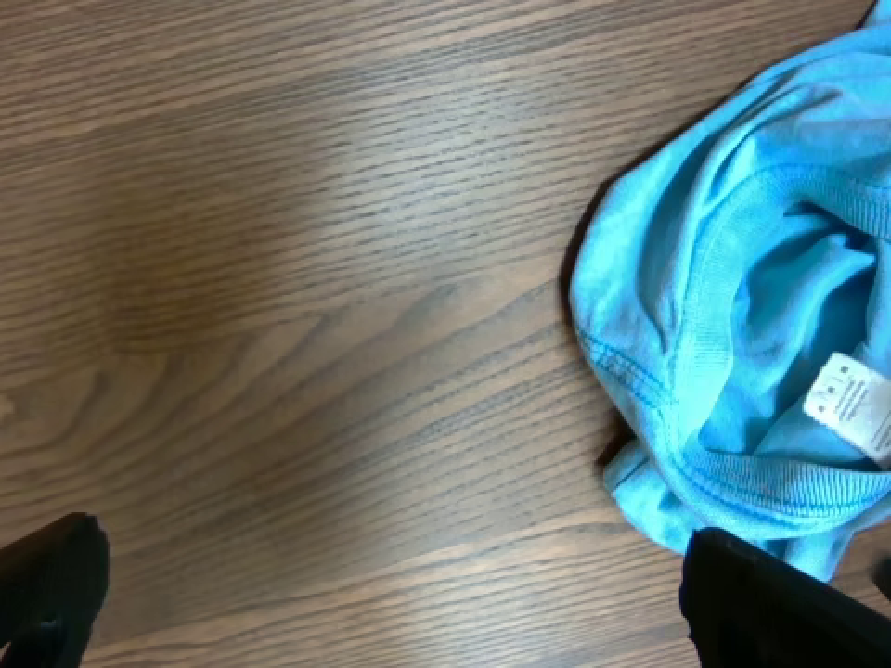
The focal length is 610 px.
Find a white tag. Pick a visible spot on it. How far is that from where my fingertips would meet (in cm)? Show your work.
Where the fingertips would meet: at (392, 549), depth ≈ 9.5 cm
White tag: at (856, 401), depth ≈ 24.4 cm
Forward = object depth - fingertip depth = 24.4 - 9.5 = 14.9 cm
Right of the fingertips ≈ 18.8 cm
Down from the fingertips ≈ -0.7 cm
Straight-line distance = sqrt(forward^2 + right^2 + down^2) = sqrt(14.9^2 + 18.8^2 + (-0.7)^2) = 24.0 cm
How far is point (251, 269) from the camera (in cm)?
24.1
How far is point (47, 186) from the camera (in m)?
0.227
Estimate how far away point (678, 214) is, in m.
0.242
